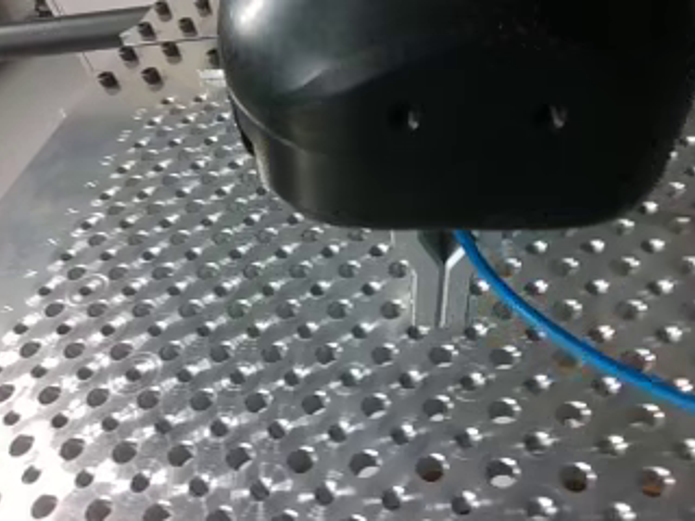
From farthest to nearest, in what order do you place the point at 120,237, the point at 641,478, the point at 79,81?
the point at 79,81, the point at 120,237, the point at 641,478

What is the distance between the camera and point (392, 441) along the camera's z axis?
0.200 meters

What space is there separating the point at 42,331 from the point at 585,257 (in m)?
0.211

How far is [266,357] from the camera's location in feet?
0.775

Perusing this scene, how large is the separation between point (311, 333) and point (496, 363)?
69 millimetres

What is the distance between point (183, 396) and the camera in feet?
0.755

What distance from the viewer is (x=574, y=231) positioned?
24.3cm

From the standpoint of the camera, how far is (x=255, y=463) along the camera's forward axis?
8.08 inches

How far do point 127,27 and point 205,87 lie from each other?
21.3cm

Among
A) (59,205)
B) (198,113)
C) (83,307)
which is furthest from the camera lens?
(198,113)

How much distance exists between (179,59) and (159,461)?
0.275m

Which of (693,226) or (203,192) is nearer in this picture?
(693,226)

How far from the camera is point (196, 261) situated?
27.8cm

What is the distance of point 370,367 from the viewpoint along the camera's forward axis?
8.68 inches

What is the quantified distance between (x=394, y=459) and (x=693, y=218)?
5.54 inches

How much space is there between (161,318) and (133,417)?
44 mm

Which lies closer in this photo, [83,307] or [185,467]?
[185,467]

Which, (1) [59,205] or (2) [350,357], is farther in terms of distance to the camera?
(1) [59,205]

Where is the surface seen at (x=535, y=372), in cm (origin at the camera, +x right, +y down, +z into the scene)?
(5.9, 3.5, 20.5)

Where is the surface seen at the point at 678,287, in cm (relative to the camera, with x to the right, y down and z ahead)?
(11.1, 0.9, 21.5)

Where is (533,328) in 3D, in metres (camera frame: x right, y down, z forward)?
(0.062, 0.023, 0.217)

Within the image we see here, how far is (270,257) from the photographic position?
0.271 meters

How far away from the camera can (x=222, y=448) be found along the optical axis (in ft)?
0.695
